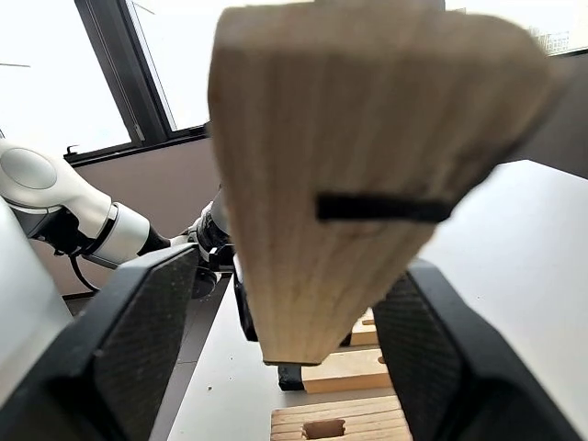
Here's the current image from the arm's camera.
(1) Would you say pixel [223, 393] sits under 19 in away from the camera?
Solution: Yes.
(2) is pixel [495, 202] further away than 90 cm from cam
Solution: No.
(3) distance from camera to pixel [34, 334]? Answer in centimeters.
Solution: Approx. 23.2 cm.
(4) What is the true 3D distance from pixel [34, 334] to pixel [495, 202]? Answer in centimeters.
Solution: Approx. 75.6 cm.
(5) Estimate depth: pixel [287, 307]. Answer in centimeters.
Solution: Approx. 8.8 cm.
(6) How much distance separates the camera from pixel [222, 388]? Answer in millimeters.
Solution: Approx. 340 mm.
